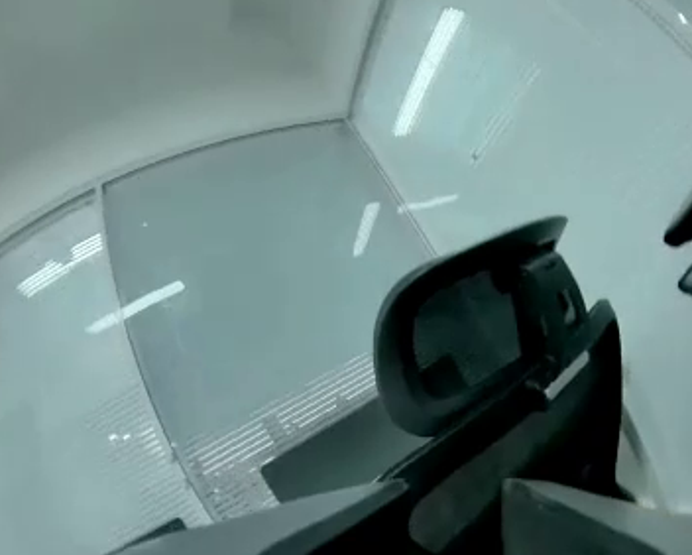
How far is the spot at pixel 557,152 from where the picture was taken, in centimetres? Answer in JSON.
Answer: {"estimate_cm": 70}
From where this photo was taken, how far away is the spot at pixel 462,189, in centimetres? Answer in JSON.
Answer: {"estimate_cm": 110}
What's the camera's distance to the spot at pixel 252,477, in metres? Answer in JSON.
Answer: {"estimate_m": 0.90}
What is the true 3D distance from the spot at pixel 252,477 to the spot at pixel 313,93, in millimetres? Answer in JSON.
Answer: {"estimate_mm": 1999}
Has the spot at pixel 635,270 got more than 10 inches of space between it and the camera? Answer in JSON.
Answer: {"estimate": true}
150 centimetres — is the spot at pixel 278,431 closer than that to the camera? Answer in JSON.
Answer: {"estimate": true}
